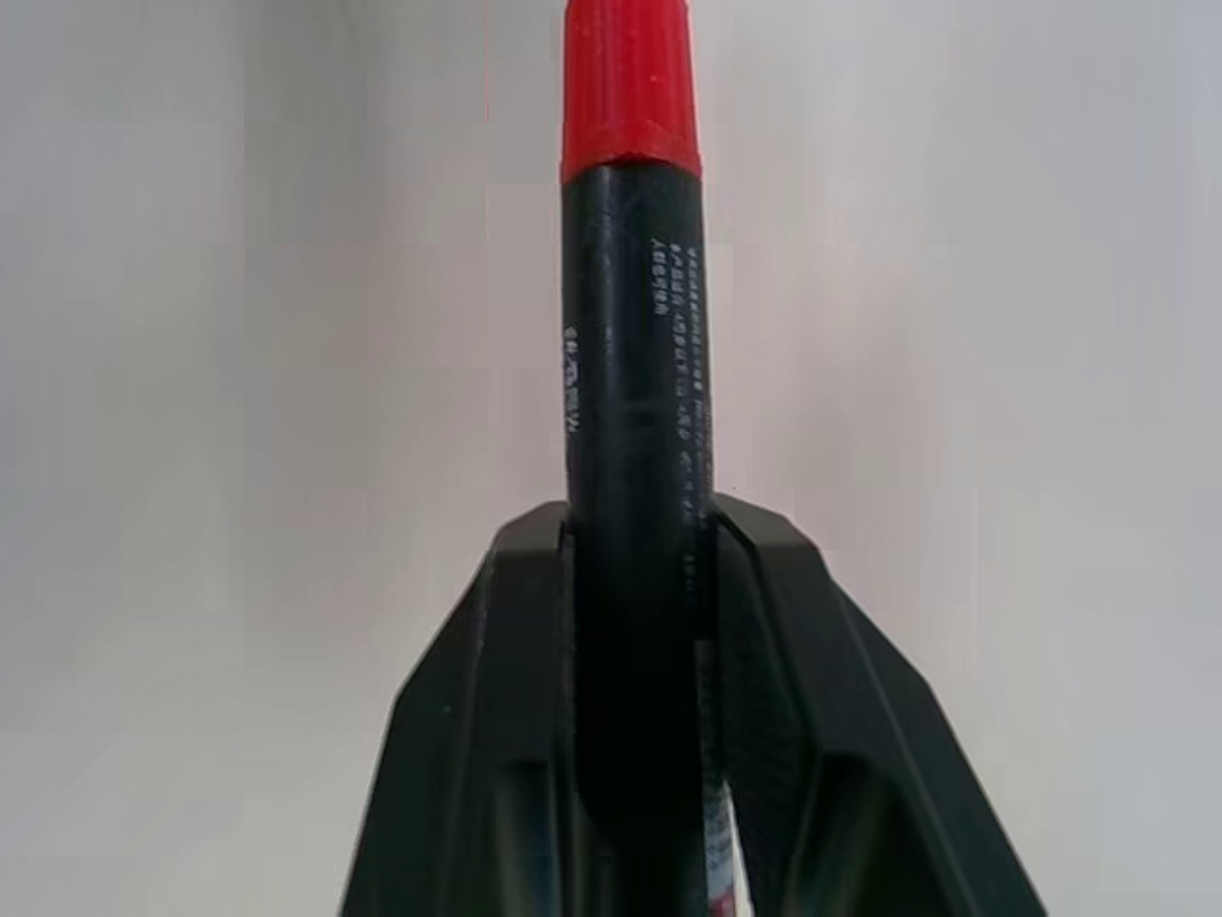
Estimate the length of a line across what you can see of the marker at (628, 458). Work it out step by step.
True size: about 1.6 cm
Opposite edges: (568, 461), (711, 454)
Apparent size = sqrt((711 - 568)^2 + (461 - 454)^2) = 143 px
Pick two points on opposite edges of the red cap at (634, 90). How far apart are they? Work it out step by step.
True size: about 1.5 cm
Opposite edges: (566, 90), (692, 90)
Apparent size = 692 - 566 = 126 px
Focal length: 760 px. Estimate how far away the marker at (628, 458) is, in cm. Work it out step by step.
Depth = focal length * true size / apparent size = 760 * 1.6 / 143 = 8.5 cm
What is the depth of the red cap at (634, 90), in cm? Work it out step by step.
Depth = focal length * true size / apparent size = 760 * 1.5 / 126 = 9.0 cm
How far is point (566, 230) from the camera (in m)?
0.09
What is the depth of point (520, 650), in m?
0.06
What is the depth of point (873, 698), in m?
0.06
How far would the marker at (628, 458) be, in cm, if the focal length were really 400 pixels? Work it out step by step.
Depth = focal length * true size / apparent size = 400 * 1.6 / 143 = 4.5 cm
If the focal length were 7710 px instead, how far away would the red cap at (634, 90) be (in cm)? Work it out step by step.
Depth = focal length * true size / apparent size = 7710 * 1.5 / 126 = 91.8 cm
